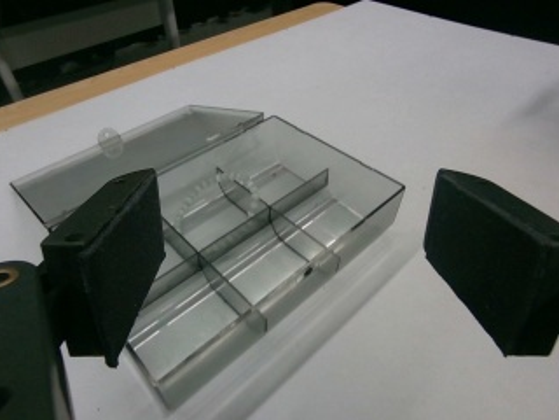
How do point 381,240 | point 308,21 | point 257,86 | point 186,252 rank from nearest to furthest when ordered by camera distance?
1. point 186,252
2. point 381,240
3. point 257,86
4. point 308,21

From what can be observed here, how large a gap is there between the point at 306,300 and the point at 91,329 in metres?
0.176

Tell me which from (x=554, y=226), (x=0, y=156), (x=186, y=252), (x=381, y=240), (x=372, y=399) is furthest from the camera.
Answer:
(x=0, y=156)

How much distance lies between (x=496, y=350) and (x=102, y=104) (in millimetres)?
419

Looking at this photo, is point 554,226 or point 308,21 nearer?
point 554,226

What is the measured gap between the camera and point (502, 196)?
3.53 inches

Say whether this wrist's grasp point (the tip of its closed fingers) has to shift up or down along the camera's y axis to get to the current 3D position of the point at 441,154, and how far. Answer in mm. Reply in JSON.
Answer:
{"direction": "up", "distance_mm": 51}

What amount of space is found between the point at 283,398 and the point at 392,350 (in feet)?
0.215

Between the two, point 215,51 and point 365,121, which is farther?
point 215,51

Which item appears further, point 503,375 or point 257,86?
point 257,86

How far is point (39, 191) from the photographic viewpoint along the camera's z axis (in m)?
0.304

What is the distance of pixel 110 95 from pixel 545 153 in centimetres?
44.3

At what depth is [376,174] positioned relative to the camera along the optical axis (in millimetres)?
253

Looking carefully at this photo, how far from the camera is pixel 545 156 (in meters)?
0.341

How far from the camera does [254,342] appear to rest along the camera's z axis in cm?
21.2

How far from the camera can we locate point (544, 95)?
0.422 metres

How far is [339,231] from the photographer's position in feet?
0.896

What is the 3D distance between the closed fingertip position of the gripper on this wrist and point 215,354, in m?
0.103

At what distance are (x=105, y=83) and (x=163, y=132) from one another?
17.9cm

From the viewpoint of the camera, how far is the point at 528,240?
75mm

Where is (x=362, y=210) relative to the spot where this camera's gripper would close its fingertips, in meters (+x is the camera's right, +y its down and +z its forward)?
(0.054, -0.001, 0.169)

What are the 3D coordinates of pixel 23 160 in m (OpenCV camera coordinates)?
(-0.234, -0.046, 0.337)

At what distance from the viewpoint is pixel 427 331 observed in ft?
0.724

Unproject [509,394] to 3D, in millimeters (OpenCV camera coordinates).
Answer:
(117, 94, 196)

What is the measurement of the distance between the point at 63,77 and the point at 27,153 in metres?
1.790

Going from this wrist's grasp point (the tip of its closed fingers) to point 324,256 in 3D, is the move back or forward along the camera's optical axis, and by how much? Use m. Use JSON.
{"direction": "forward", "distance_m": 0.097}

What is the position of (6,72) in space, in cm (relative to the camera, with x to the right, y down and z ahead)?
(-104.4, -52.4, 140.3)
